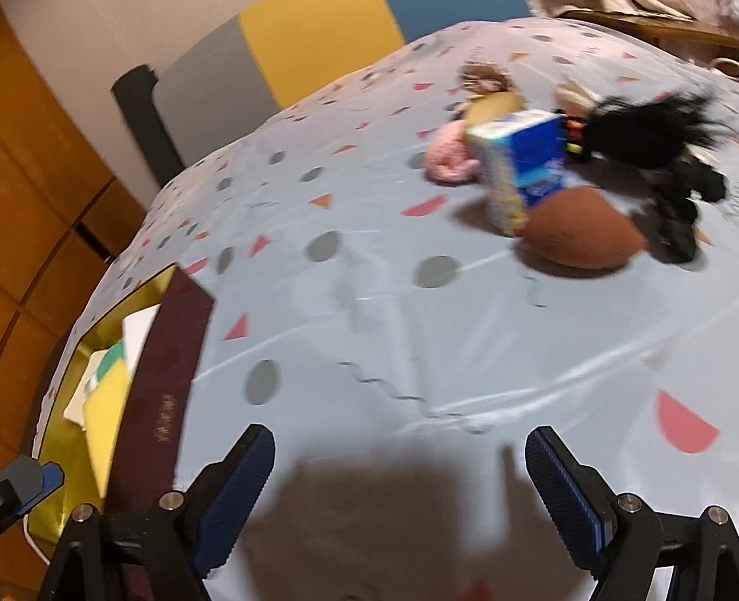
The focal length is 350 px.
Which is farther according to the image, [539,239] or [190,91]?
[190,91]

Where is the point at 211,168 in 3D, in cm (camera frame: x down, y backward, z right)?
(-27.7, -64.1, -33.1)

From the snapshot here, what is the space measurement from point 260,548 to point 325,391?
0.319 feet

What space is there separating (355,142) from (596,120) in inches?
11.81

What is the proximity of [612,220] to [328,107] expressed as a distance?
627 mm

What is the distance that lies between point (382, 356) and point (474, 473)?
8.2 cm

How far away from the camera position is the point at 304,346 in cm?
22.0

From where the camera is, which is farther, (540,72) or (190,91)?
(190,91)

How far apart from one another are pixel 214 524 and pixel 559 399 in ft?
0.47

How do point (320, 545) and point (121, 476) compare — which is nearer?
point (320, 545)

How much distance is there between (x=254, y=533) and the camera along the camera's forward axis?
0.15 meters

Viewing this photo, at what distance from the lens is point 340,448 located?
0.542 ft

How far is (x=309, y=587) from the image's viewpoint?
0.12 meters

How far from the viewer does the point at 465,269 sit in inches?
8.46

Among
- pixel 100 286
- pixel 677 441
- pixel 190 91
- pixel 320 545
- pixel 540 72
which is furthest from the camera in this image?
pixel 190 91

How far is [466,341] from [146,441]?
0.22 metres

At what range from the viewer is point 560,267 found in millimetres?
186

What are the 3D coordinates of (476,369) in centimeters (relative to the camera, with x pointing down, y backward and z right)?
(3.4, -16.6, 5.3)

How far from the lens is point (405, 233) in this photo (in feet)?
0.85

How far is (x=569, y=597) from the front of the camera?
0.08m

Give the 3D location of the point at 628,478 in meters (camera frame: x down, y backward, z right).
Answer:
(0.072, -0.101, 0.106)

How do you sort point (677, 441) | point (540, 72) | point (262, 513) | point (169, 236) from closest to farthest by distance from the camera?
1. point (677, 441)
2. point (262, 513)
3. point (540, 72)
4. point (169, 236)

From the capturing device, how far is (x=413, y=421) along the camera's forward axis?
15.9 centimetres
